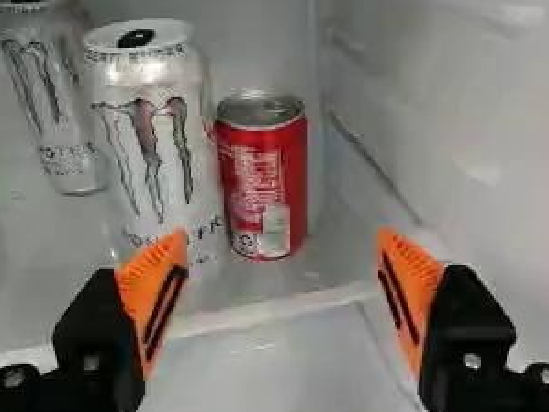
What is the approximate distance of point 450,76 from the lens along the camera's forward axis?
252 millimetres

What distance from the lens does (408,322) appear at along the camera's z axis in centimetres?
15.7

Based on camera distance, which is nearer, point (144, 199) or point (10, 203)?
point (144, 199)

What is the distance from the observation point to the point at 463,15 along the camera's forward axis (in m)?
0.229

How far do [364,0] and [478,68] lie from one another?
15.1 centimetres

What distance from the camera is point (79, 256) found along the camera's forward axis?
1.695 feet

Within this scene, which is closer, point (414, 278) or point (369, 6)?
point (414, 278)

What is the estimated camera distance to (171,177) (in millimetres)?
232

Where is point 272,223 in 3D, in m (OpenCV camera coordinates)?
(-0.001, 0.011, 0.282)

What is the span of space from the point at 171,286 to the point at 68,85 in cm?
22.2

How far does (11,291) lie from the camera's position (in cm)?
48.3

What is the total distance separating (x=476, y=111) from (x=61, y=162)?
0.311 m

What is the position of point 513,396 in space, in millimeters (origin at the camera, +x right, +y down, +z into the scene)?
(63, 50, 119)

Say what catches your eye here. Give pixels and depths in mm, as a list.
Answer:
- red can [265, 181]: 264 mm
- taller silver can [156, 142]: 219 mm

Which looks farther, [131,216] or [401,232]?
[401,232]

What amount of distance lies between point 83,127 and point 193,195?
0.521ft

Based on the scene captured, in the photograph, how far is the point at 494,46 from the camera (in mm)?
211

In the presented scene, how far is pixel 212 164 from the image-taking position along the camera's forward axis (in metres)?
0.249
